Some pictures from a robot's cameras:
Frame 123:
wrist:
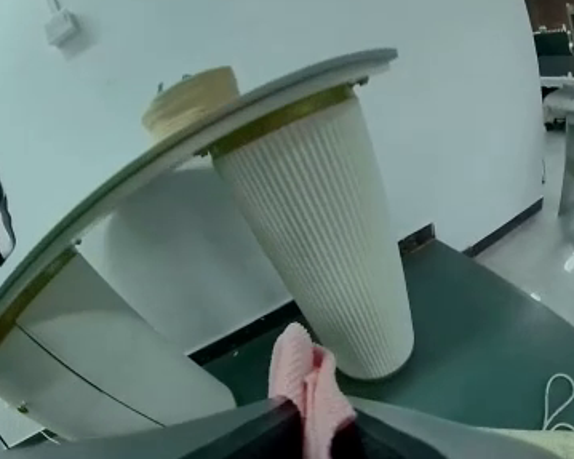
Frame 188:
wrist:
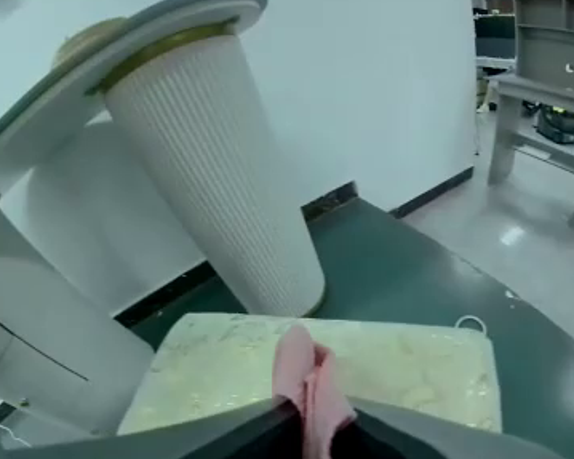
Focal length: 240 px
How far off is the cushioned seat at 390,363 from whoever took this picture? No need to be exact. Close to 149 millimetres.
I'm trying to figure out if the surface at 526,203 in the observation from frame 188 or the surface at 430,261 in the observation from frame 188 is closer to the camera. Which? The surface at 430,261 in the observation from frame 188, it seems.
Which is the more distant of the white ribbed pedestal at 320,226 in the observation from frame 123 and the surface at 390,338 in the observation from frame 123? That would be the surface at 390,338 in the observation from frame 123.
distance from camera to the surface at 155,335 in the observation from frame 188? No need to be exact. 889 millimetres or so.
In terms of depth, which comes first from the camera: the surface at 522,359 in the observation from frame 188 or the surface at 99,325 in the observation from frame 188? Looks like the surface at 522,359 in the observation from frame 188.
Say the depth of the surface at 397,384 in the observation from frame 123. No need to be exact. 557 millimetres.
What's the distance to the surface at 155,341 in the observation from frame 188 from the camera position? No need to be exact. Estimated at 857 millimetres.
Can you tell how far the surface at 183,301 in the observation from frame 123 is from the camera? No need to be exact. The depth is 883 millimetres.
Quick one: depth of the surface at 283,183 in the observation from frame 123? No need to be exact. 353 millimetres, roughly.
